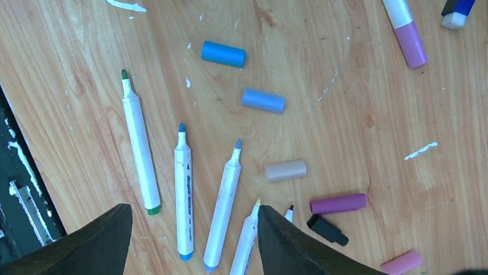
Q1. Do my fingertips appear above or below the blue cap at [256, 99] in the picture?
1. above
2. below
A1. 2

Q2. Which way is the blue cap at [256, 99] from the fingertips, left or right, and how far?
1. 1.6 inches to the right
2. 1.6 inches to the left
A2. 1

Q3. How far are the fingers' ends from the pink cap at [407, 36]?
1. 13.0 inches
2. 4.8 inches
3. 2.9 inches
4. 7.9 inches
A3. 4

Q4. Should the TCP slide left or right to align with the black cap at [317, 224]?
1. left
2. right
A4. 2

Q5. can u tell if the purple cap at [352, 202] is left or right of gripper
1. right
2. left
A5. 1

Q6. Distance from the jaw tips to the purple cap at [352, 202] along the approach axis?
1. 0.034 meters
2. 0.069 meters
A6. 2

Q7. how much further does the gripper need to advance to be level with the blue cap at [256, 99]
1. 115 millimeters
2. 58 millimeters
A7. 1

